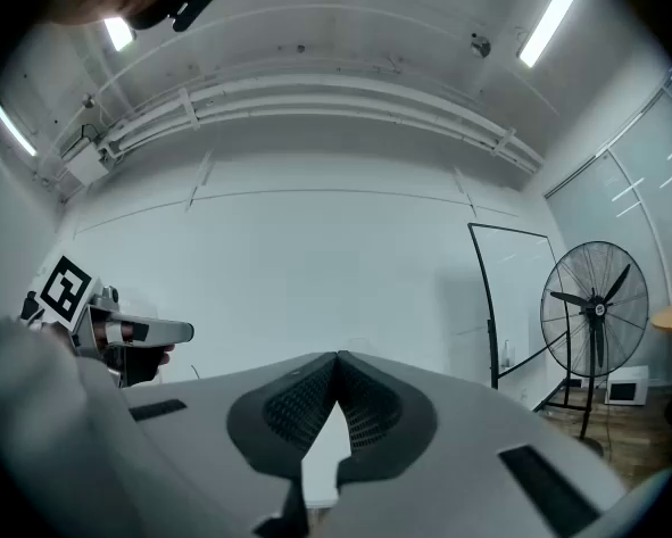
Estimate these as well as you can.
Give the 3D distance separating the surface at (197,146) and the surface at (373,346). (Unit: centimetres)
approximately 254.5 centimetres
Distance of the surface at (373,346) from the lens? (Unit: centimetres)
approximately 92.8 centimetres
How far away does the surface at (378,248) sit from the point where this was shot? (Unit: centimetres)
approximately 112.7 centimetres
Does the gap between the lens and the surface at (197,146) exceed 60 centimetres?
yep
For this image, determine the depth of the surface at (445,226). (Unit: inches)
approximately 49.5 inches
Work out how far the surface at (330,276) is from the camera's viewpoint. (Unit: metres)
approximately 1.035 metres
